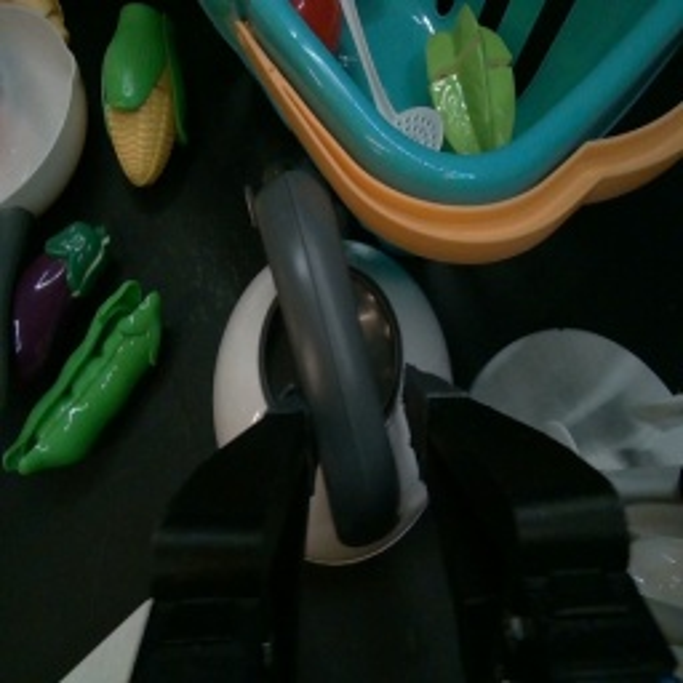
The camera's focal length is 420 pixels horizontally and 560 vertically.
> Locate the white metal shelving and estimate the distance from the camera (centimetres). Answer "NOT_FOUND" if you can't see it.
NOT_FOUND
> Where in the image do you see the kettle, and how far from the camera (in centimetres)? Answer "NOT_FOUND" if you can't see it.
334,361, 11.1 cm
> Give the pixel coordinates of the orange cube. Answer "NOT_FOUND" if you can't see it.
NOT_FOUND
